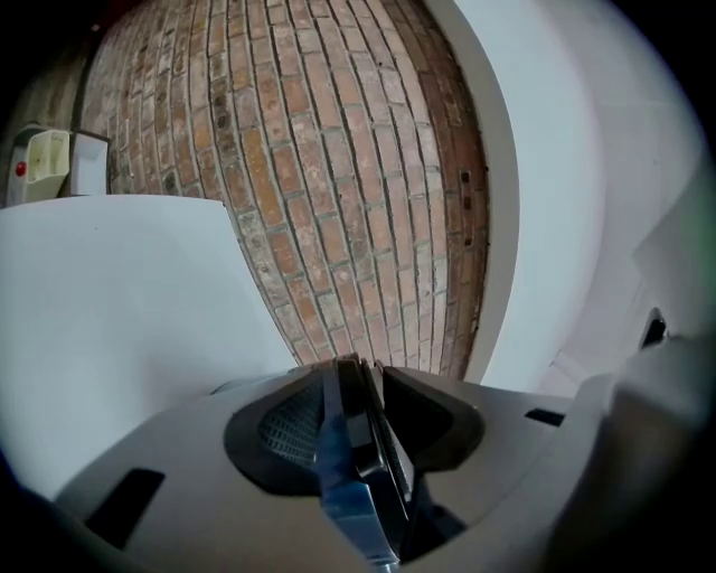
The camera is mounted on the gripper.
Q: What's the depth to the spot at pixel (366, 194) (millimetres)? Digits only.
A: 360
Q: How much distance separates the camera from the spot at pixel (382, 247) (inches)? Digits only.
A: 16.4
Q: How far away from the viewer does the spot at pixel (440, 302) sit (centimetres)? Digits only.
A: 52.3
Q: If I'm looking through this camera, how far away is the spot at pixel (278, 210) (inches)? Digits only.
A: 13.2
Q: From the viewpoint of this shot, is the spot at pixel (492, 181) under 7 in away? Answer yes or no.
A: no
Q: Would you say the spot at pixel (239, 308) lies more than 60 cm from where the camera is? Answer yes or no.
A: no
